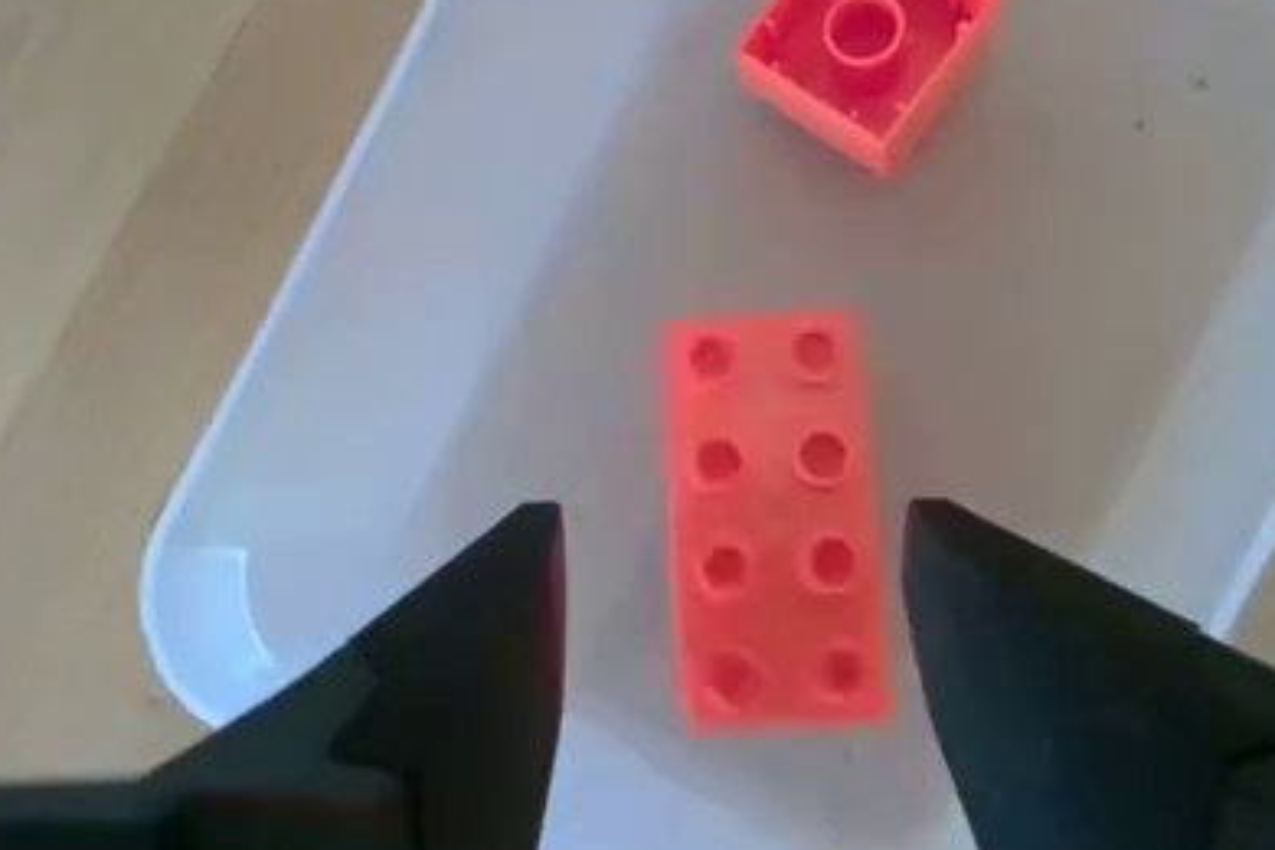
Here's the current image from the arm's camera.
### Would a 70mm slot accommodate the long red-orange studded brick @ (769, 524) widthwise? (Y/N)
Y

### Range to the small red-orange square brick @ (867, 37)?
The depth is 185mm.

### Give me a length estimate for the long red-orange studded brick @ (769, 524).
Best guess, 64mm.

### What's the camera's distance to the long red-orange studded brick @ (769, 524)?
Close to 168mm.

